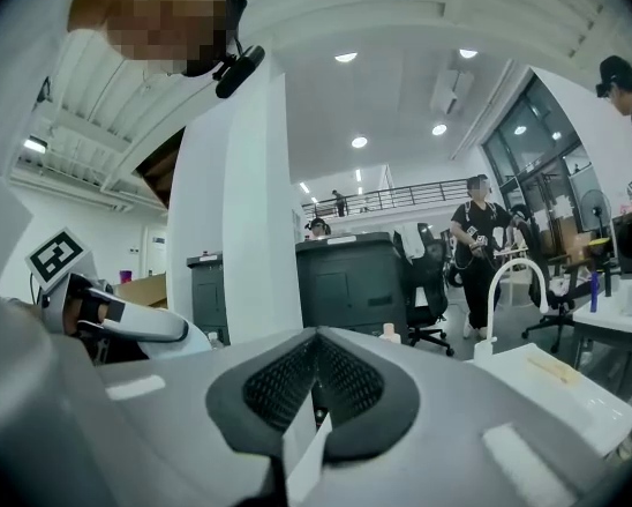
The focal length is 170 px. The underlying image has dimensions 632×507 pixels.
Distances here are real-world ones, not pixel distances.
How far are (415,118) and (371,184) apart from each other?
8.922 feet

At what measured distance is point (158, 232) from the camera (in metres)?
3.09

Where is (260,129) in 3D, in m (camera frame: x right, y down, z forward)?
(-0.239, -0.520, 0.617)

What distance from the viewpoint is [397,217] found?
17.262ft

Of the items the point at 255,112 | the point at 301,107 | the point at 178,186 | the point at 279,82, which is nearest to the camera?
the point at 255,112

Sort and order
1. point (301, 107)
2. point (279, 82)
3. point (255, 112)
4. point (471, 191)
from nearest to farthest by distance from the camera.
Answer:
1. point (255, 112)
2. point (279, 82)
3. point (471, 191)
4. point (301, 107)

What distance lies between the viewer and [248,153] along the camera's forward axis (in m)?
0.62

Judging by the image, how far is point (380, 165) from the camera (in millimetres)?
5906

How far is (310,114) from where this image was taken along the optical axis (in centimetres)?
407.8

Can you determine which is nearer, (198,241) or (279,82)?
(279,82)

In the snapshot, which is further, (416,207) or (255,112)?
(416,207)

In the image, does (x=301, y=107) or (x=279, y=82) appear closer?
(x=279, y=82)

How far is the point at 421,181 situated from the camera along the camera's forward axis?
5283mm

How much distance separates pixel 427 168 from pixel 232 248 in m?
7.04

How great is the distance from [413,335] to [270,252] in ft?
5.12

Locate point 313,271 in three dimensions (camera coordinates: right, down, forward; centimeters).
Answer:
(-1.4, 8.9, 82.9)

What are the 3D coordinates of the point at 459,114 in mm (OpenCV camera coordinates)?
(4328, -4064, 3377)

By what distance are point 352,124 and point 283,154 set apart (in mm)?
5125

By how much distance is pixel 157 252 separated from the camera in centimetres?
305.6

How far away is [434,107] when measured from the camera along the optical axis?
3.46 meters

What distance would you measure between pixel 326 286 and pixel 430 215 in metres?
5.78

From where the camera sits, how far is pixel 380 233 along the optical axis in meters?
0.76

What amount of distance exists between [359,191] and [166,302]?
252.19 inches
